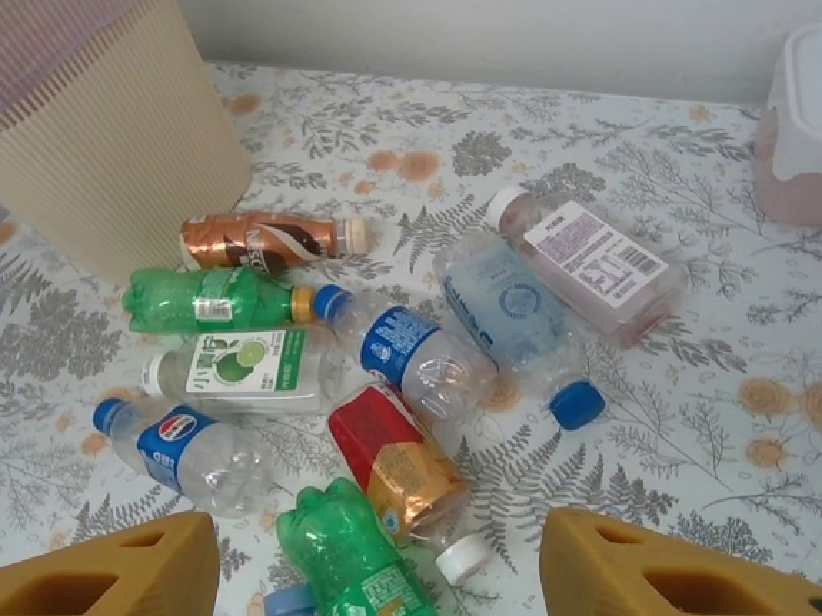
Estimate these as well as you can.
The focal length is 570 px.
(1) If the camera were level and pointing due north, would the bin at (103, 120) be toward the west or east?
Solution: west
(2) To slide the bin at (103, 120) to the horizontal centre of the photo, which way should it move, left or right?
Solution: right
